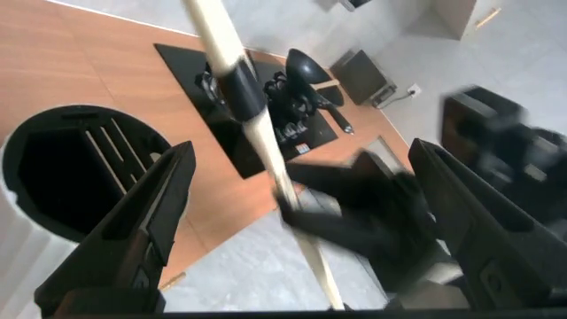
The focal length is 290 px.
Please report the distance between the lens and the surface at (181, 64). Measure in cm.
~76.6 centimetres
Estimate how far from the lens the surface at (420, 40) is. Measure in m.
~1.831 metres
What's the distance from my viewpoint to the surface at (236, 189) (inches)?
~26.3 inches
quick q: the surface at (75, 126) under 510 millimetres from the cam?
yep
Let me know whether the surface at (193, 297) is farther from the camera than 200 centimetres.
nope
